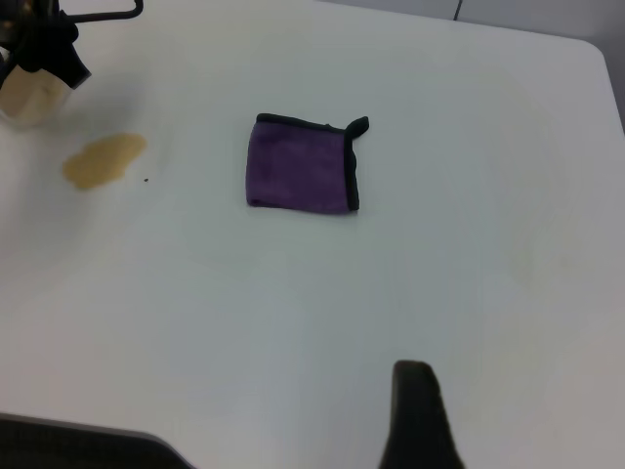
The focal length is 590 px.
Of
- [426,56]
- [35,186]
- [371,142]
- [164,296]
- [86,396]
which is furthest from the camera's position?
[426,56]

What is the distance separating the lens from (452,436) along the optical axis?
1.566 feet

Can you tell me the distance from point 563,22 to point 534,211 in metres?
0.307

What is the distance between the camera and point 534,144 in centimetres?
66.7

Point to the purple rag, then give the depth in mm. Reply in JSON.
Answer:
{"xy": [299, 165], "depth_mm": 606}

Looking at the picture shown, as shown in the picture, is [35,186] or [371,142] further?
[371,142]

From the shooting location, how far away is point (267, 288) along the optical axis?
1.766 feet

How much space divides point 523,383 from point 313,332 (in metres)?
0.182

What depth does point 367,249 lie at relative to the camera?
57.1 centimetres

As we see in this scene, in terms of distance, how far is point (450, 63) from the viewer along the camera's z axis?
2.404 feet

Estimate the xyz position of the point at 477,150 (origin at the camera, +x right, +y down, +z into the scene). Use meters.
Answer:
(0.186, -0.097, 0.654)

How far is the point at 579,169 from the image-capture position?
0.650m

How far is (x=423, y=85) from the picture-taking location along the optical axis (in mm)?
706

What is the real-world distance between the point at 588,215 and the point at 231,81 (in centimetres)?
41.2

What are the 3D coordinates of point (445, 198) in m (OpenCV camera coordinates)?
(0.143, -0.042, 0.613)

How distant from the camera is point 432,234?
1.927 feet

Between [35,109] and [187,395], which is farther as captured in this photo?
[35,109]

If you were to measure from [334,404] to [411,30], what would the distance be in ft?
1.640
